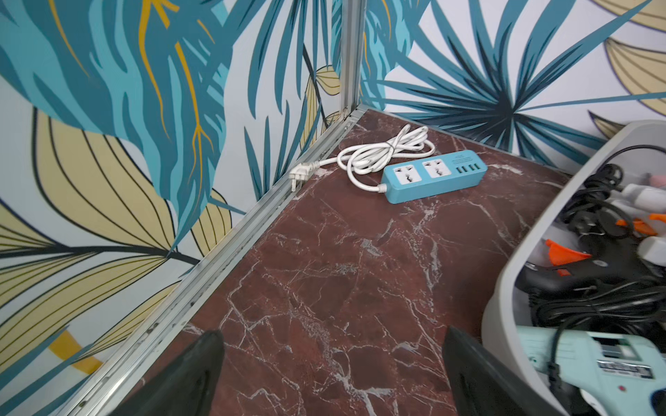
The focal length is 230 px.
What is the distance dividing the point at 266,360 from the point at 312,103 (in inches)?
15.96

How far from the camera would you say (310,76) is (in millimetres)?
418

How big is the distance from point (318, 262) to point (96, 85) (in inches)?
10.25

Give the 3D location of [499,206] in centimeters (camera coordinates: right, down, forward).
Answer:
(25.5, -0.1, 35.6)

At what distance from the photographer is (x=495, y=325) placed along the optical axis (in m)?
0.194

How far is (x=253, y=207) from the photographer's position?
1.357ft

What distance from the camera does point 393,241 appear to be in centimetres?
32.2

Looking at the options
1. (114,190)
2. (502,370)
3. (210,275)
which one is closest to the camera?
(502,370)

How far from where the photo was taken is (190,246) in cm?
33.1

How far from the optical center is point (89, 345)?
0.856ft

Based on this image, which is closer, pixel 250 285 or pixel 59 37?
pixel 59 37

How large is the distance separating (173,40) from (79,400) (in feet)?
1.231

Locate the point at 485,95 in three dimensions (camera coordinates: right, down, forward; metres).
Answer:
(0.275, -0.188, 0.419)

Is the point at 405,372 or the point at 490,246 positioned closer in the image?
the point at 405,372

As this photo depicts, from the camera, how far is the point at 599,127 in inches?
14.44

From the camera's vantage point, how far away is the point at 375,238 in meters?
0.325

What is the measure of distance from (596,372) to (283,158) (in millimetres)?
454
